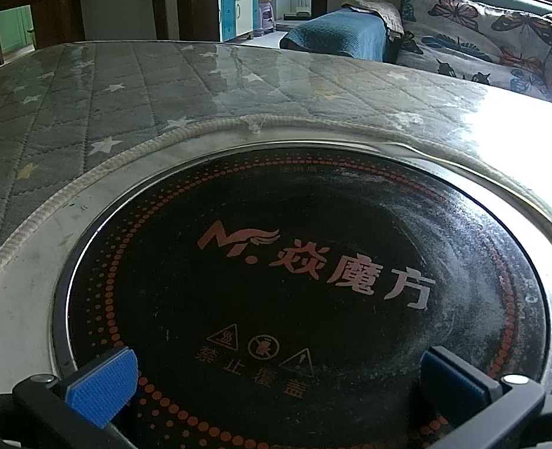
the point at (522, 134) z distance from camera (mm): 334
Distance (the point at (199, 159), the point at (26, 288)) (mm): 143
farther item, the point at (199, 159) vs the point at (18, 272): point at (199, 159)
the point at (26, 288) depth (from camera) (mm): 188
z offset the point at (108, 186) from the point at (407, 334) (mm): 92
